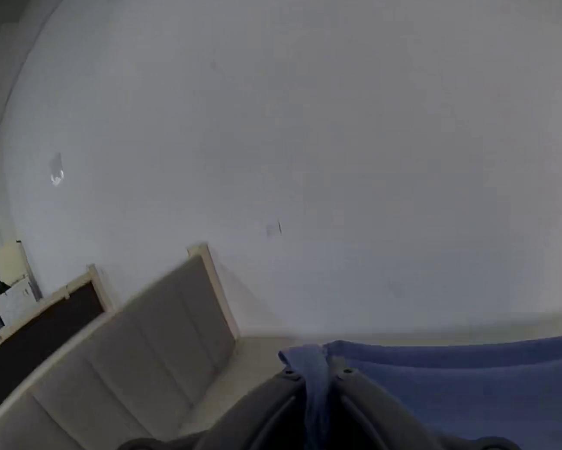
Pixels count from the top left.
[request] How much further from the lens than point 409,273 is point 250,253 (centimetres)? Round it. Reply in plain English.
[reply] Roughly 16 centimetres.
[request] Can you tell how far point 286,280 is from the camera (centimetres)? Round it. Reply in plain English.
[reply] It's 75 centimetres away.
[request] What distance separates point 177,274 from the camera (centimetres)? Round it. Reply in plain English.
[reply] It's roughly 67 centimetres from the lens.
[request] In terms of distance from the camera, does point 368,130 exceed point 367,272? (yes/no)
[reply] No
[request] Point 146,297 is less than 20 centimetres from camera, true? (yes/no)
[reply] No
